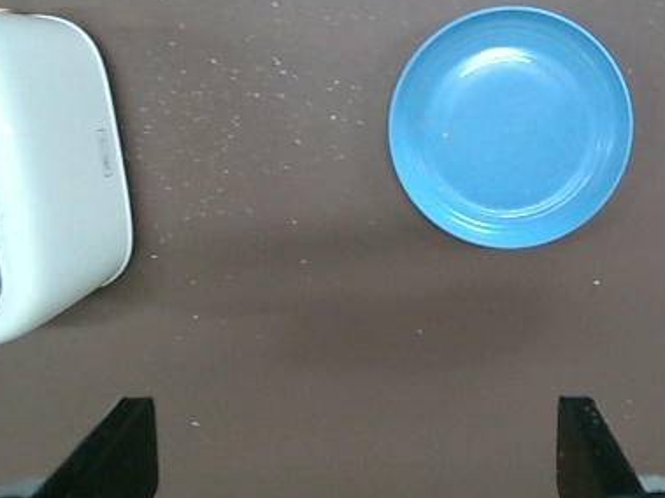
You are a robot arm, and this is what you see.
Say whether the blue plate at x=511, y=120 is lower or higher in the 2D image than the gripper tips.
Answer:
higher
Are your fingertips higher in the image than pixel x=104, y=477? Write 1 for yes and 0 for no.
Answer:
1
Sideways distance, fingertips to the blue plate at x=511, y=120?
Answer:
right 100 mm
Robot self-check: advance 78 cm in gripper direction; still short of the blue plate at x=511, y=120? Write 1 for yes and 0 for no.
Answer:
0
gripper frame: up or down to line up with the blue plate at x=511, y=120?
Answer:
up
